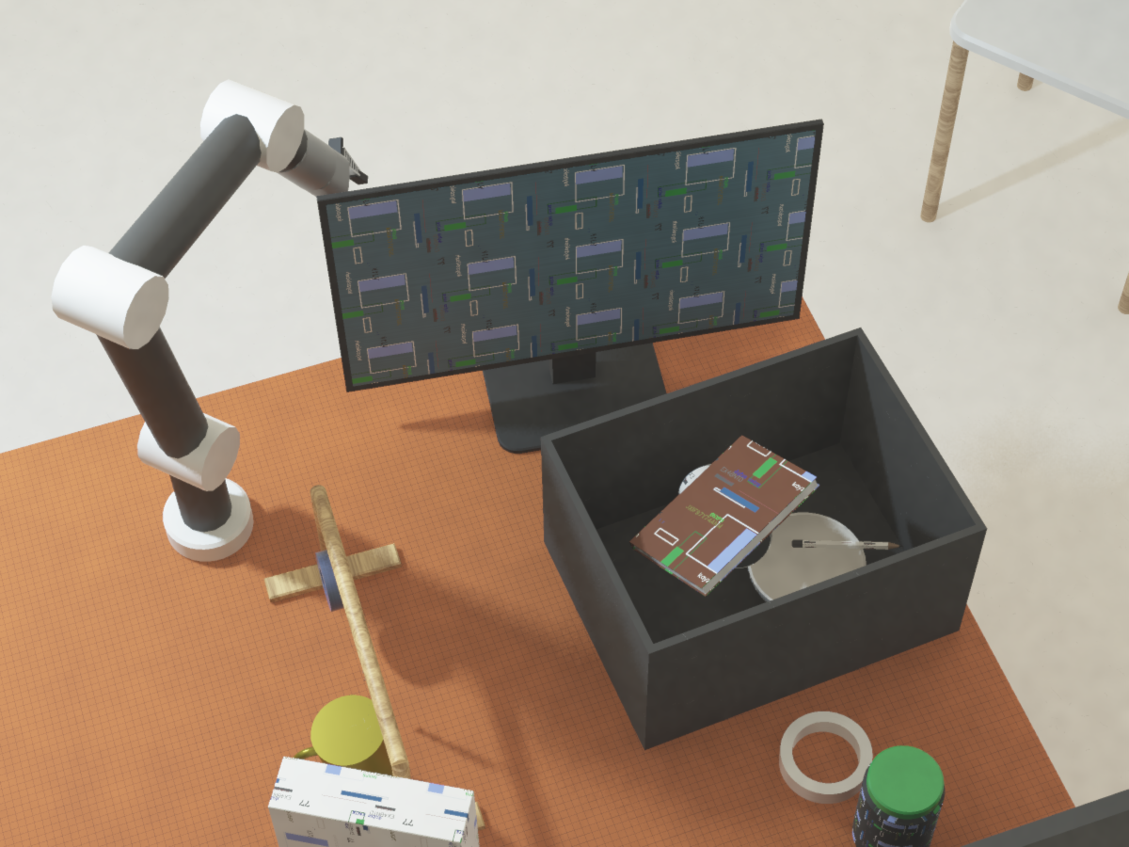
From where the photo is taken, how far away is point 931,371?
364.1cm

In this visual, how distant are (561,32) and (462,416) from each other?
5.198 ft

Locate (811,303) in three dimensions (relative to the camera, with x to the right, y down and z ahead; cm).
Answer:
(42.4, -20.6, 372.7)

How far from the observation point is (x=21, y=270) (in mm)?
3787

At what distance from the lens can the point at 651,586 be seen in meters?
2.564

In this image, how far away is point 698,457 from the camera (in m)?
2.576

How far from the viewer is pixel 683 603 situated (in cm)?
255.0

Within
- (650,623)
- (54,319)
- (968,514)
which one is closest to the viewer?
(968,514)

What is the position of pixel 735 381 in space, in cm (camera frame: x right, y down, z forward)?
(19.5, -4.8, 247.8)

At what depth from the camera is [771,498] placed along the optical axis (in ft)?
7.791

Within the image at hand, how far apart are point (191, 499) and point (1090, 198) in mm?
1977

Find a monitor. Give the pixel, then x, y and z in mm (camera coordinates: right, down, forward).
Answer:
[570, 270], at (7, -179, 2538)

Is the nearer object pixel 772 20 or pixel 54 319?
pixel 54 319

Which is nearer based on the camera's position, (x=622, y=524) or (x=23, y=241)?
(x=622, y=524)

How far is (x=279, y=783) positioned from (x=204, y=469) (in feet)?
1.574

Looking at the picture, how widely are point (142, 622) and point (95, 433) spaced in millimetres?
286

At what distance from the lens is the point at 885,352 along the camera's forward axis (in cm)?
366.5

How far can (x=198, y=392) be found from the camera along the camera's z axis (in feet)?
11.908

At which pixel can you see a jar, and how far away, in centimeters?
(898,800), 225.4 centimeters
